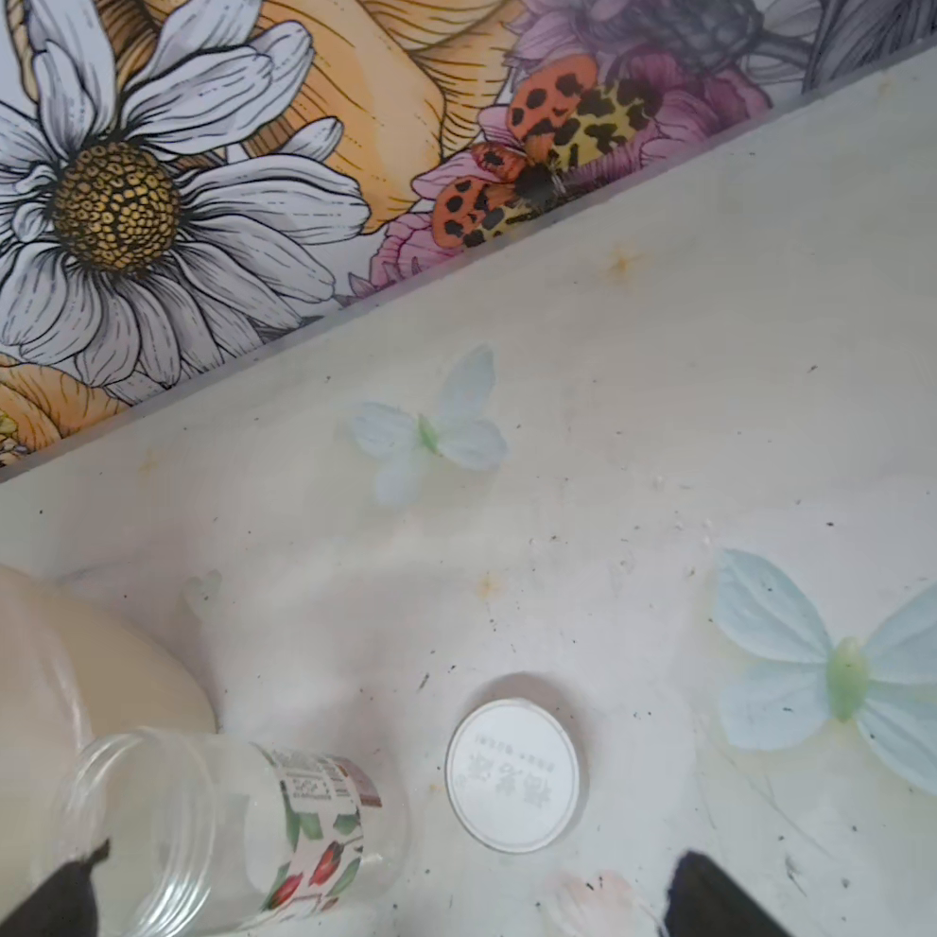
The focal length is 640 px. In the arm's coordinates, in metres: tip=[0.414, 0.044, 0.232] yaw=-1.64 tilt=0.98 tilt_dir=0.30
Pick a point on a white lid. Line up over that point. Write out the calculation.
White lid: pixel (510, 765)
Spot straight below the gripper: (624, 852)
Offset right in the picture ≈ -0.045 m
Offset up in the picture ≈ 0.033 m
Picture right, in the arm's axes = (cos(yaw), sin(yaw)) = (cos(-1.64), sin(-1.64)) = (-0.069, -0.998)
Picture up, in the arm's axes = (-sin(yaw), cos(yaw)) = (0.998, -0.069)
Move = offset right × picture right + offset up × picture up = -0.045 × (-0.069, -0.998) + 0.033 × (0.998, -0.069) = (0.036, 0.043) m
Goal = tip + move = (0.414, 0.044) + (0.036, 0.043) = (0.450, 0.087) m
Length of the move = √(0.036² + 0.043²) = 0.056 m
Lined up before moving (within 0.02 m)? 0.056 ≥ 0.02, so no
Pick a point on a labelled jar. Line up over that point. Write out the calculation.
Labelled jar: pixel (245, 832)
Spot straight below the gripper: (624, 852)
Offset right in the picture ≈ -0.106 m
Offset up in the picture ≈ 0.006 m
Picture right, in the arm's axes = (cos(yaw), sin(yaw)) = (cos(-1.64), sin(-1.64)) = (-0.069, -0.998)
Picture up, in the arm's axes = (-sin(yaw), cos(yaw)) = (0.998, -0.069)
Move = offset right × picture right + offset up × picture up = -0.106 × (-0.069, -0.998) + 0.006 × (0.998, -0.069) = (0.013, 0.105) m
Goal = tip + move = (0.414, 0.044) + (0.013, 0.105) = (0.427, 0.149) m
Length of the move = √(0.013² + 0.105²) = 0.106 m
Lined up before moving (within 0.02 m)? 0.106 ≥ 0.02, so no
